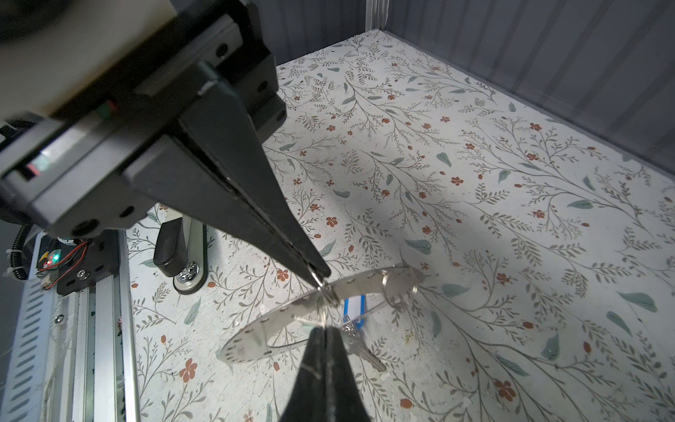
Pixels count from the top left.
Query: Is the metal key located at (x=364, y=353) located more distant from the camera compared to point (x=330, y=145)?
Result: no
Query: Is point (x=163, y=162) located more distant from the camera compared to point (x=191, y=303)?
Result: no
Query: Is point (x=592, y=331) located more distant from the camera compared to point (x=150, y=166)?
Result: yes
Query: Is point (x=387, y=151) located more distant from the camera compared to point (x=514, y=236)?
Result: yes
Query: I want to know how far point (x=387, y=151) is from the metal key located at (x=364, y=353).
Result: 29.2 cm
